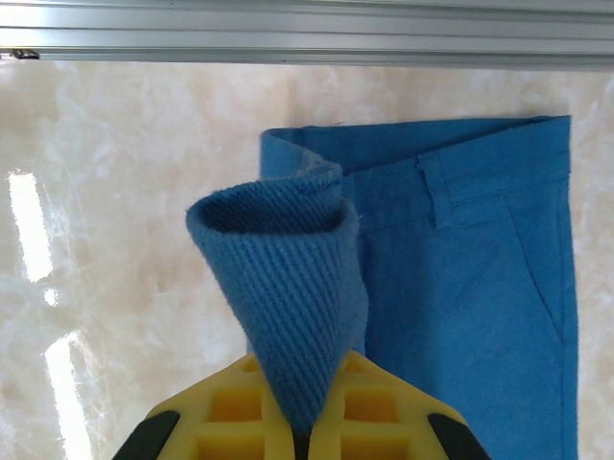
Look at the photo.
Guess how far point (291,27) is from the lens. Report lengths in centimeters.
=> 22 centimeters
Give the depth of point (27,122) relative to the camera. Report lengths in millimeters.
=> 187 millimeters
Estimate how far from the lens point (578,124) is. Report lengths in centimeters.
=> 26 centimeters
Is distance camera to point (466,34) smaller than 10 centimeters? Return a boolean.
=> False
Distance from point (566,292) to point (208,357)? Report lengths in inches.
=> 11 inches
